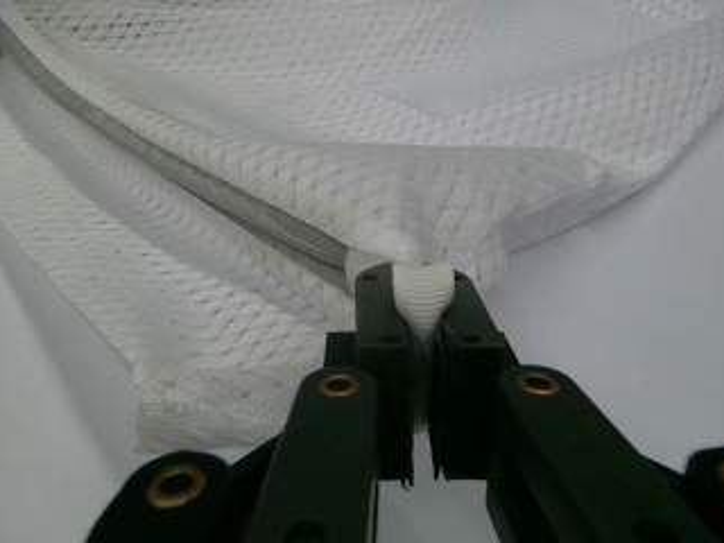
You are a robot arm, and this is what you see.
Prompt: Need depth of the zipper at pixel 170,175 from the camera.
Response: 202 mm

Prompt: Which of these is closer to the viewer: point 722,64 or point 35,372?
Response: Point 35,372

Prompt: Depth reading at point 229,98?
Response: 252 mm

